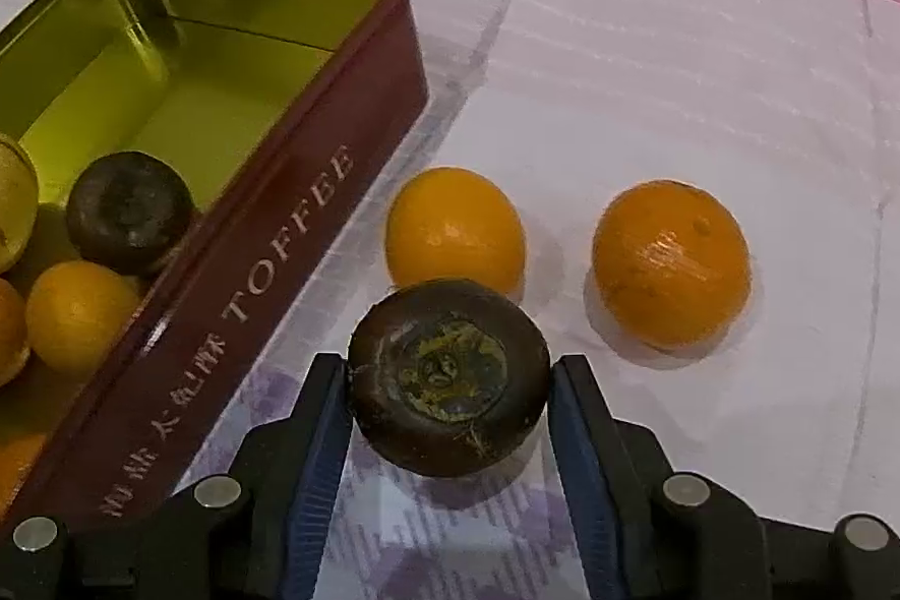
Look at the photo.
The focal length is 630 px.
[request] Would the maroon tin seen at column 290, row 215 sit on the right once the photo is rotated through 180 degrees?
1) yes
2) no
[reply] 1
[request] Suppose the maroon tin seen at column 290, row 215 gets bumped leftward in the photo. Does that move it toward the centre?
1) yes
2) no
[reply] 2
